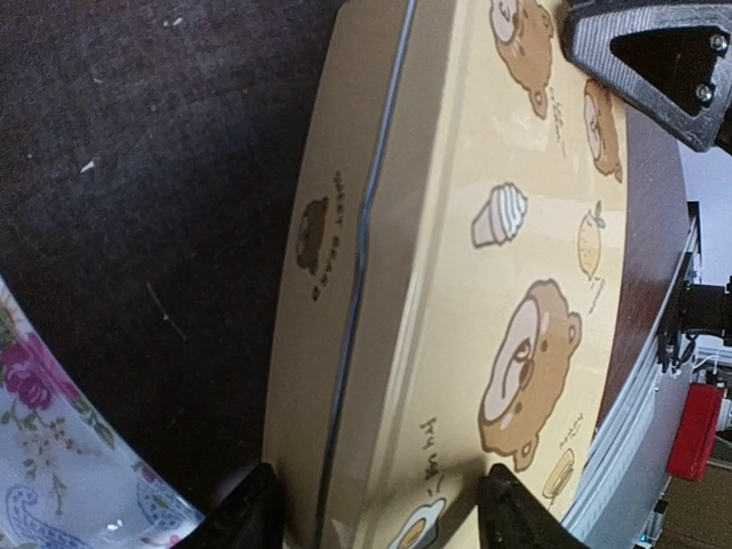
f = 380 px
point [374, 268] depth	6.9cm.
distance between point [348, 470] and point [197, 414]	5.3cm.
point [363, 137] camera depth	7.6cm.
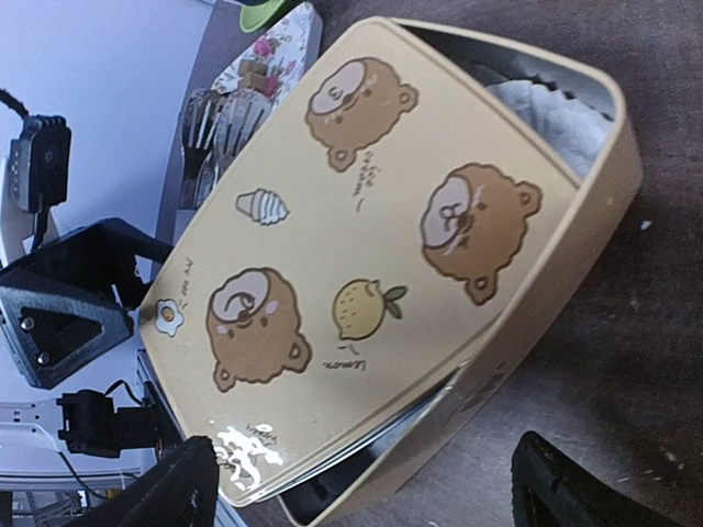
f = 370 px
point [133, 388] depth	61.1cm.
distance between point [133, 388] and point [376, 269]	71.1cm.
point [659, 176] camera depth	9.0cm.
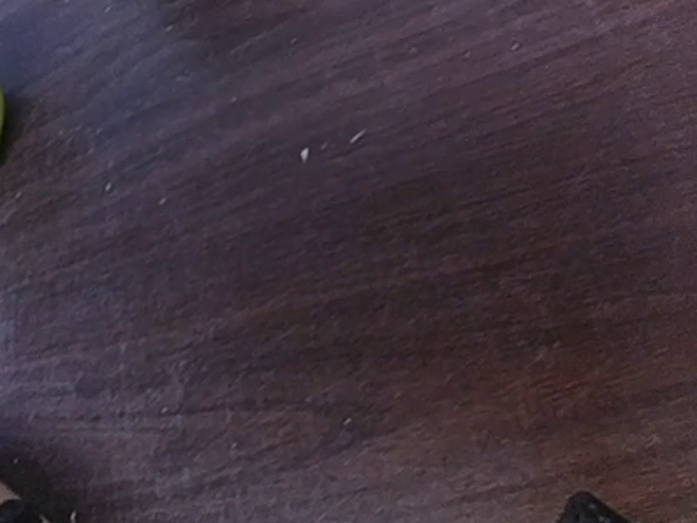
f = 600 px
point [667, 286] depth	18.0cm.
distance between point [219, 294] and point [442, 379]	9.6cm.
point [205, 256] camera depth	24.6cm.
